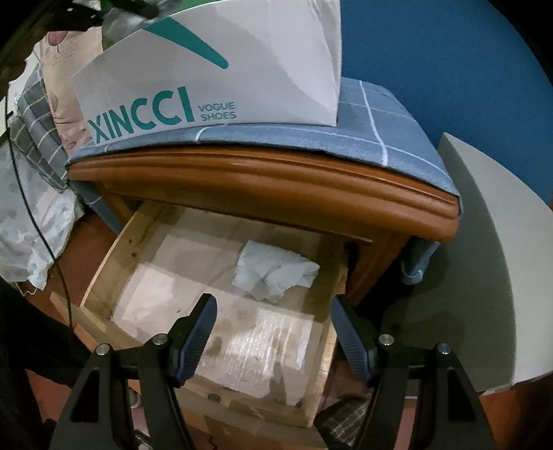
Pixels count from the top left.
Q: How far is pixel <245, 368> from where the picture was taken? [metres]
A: About 0.237 metres.
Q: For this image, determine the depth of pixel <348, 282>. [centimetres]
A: I'd estimate 25.8 centimetres.
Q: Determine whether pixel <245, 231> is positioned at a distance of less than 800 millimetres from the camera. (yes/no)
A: yes
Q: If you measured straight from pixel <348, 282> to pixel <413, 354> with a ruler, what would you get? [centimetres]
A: Estimated: 19.9 centimetres.
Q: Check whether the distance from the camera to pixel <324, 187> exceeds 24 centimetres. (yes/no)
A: no
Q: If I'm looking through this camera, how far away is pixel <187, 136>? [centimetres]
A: Pixel <187, 136> sits about 13.3 centimetres away.
